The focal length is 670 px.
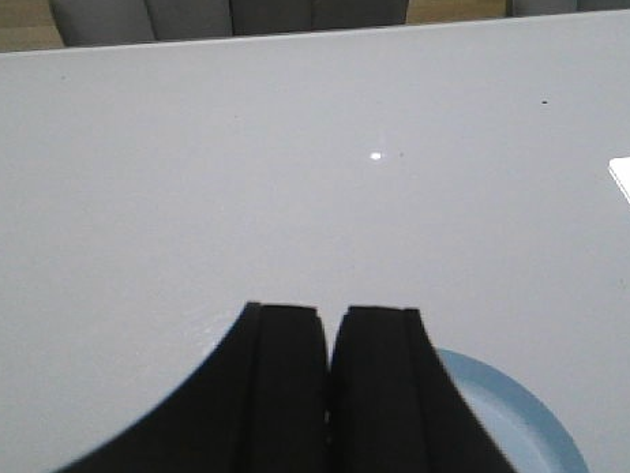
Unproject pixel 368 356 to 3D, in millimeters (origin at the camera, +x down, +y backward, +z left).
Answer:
(18, -100, -8)

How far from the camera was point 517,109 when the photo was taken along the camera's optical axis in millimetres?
638

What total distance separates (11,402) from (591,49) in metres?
0.643

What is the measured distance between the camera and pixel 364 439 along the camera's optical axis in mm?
81

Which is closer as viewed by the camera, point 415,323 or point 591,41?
point 415,323

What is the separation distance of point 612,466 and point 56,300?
37.6 centimetres

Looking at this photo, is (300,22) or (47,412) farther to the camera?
(300,22)

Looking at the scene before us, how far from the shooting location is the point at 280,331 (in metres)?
0.106

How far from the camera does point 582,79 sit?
26.43 inches

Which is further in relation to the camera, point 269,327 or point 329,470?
point 269,327

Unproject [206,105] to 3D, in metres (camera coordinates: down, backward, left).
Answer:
(-0.131, -0.669, 0.109)

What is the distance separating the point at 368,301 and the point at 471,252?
91 millimetres

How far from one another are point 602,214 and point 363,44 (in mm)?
347

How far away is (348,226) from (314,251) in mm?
38

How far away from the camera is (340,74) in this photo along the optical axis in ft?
2.307

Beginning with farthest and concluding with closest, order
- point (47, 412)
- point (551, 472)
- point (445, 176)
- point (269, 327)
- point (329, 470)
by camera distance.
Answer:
point (445, 176), point (47, 412), point (551, 472), point (269, 327), point (329, 470)

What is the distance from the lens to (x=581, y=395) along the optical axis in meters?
0.408

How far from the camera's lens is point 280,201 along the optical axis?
1.823 ft

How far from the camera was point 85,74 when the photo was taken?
2.385 feet

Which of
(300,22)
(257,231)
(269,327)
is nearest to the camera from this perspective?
(269,327)

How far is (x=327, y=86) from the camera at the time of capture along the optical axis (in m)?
0.686

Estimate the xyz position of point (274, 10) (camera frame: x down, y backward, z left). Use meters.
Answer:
(-0.341, -0.996, 0.061)

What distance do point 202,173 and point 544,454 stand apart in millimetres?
355
